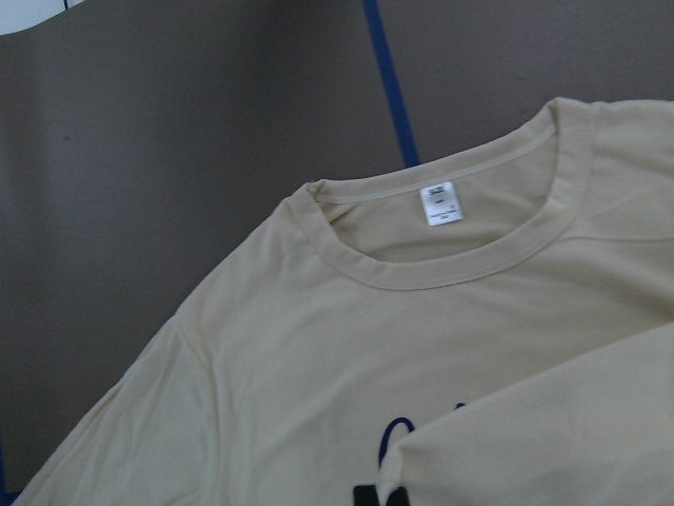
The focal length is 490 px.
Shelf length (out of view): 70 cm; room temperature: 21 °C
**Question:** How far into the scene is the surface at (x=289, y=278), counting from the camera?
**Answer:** Approximately 34 centimeters.

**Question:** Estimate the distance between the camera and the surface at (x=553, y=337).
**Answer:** Approximately 28 centimeters.

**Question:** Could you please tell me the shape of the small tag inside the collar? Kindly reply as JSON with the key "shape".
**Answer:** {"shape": "rectangular"}

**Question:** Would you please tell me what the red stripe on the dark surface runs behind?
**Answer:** The stripe is actually blue, and it runs behind the neckline of the shirt.

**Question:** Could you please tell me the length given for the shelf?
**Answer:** 70 cm

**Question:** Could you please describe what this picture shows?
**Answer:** A cream-coloured garment, partly folded over at the lower right, lies on a dark surface marked with a blue stripe, with dark gripper tips visible at the bottom edge.

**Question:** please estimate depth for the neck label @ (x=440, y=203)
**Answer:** Approximately 31 centimeters.

